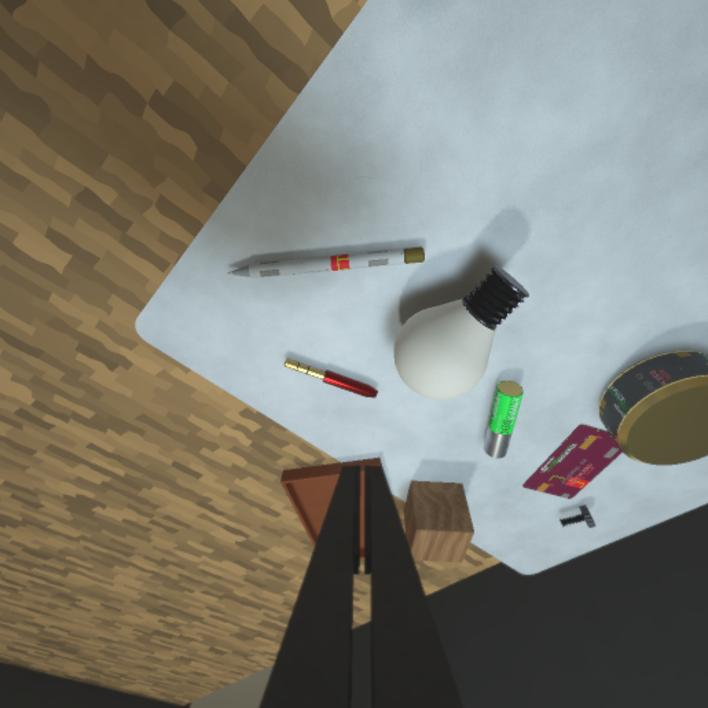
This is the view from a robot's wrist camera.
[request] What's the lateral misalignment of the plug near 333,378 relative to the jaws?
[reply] About 2.1 centimetres to the left.
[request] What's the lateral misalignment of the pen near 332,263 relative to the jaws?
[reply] About 1.9 centimetres to the left.
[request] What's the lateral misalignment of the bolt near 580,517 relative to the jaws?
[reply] About 20.5 centimetres to the right.
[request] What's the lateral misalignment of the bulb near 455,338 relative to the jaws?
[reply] About 5.0 centimetres to the right.
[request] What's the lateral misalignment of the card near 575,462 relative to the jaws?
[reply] About 18.4 centimetres to the right.
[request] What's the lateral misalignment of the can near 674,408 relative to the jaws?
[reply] About 20.4 centimetres to the right.
